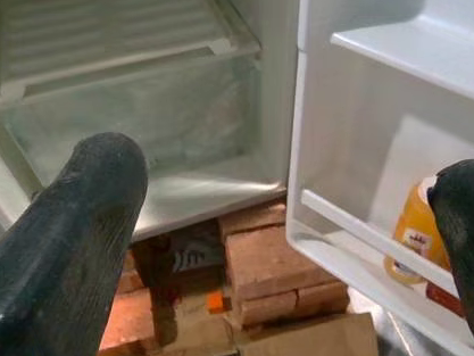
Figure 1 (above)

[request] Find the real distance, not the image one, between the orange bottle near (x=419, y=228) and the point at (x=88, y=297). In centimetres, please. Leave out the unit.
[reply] 46.5
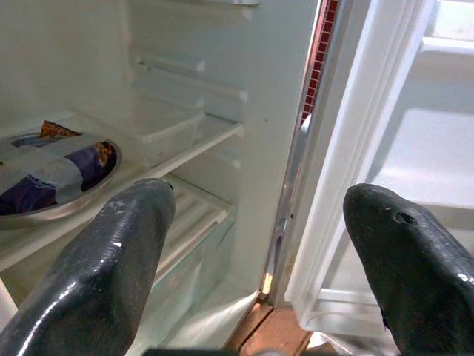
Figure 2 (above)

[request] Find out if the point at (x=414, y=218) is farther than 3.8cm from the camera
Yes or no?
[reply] yes
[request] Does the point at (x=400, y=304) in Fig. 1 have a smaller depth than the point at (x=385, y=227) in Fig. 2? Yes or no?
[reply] no
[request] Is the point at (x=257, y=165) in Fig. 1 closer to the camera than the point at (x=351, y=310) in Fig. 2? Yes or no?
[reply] no
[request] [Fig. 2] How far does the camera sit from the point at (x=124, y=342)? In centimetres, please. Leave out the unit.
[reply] 6.9
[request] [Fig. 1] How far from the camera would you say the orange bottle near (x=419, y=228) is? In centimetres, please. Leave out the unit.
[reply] 48.1
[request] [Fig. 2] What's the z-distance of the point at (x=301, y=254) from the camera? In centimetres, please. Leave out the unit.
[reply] 58.5
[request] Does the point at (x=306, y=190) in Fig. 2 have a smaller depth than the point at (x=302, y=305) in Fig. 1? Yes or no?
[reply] yes
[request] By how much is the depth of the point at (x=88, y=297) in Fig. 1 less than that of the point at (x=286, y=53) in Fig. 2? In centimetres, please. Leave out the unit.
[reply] 34.9
